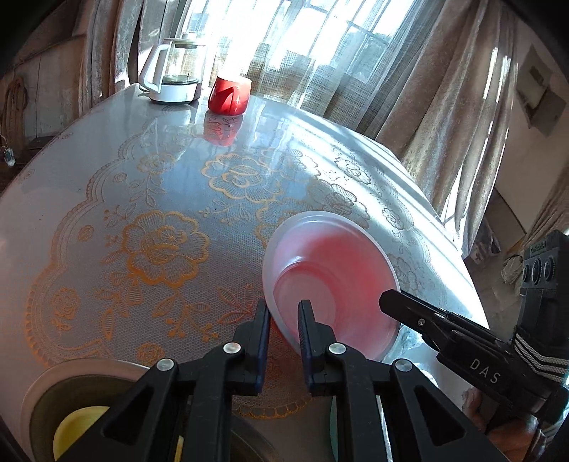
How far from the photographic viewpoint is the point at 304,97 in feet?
2.603

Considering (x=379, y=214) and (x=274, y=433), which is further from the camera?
(x=379, y=214)

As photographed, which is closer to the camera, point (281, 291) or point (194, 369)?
point (194, 369)

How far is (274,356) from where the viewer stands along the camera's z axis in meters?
0.166

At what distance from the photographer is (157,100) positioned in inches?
14.08

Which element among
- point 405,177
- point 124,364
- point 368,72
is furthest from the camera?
point 368,72

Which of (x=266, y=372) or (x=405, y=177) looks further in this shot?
(x=405, y=177)

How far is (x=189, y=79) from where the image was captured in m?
0.365

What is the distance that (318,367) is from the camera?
0.072 m

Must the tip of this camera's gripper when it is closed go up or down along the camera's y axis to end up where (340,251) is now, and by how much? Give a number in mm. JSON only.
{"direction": "up", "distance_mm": 32}

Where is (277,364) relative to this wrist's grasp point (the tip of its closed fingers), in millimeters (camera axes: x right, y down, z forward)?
(-4, 62, 32)

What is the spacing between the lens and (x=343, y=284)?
0.186 meters

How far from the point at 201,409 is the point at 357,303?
6.13 inches

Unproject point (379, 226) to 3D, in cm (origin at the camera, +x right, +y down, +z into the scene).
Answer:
(16.4, -3.6, 34.5)

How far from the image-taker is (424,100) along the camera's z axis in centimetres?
63.0

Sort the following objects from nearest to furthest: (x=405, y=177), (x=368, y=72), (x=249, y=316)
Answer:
(x=249, y=316) → (x=405, y=177) → (x=368, y=72)

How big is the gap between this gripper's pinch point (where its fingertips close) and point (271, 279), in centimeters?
1.9

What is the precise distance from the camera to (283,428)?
0.129 m

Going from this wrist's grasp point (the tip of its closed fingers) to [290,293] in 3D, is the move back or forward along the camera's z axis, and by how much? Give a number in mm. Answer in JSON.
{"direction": "forward", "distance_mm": 41}

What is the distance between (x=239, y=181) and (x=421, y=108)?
36.48 inches

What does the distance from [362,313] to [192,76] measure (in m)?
0.586

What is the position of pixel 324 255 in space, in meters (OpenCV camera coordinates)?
(0.035, 0.006, 0.185)

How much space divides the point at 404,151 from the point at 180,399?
3.677ft

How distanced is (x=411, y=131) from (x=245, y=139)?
83.5cm

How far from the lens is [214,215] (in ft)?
0.767

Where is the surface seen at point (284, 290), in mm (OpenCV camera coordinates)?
(1, 33, 170)
